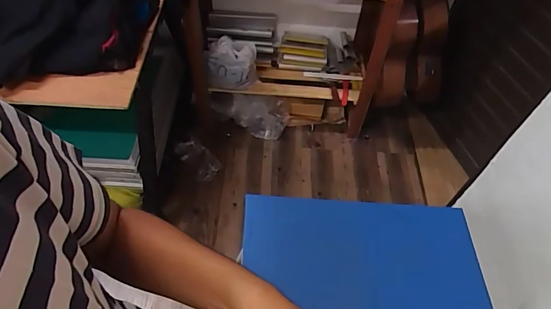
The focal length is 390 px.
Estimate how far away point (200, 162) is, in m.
1.792
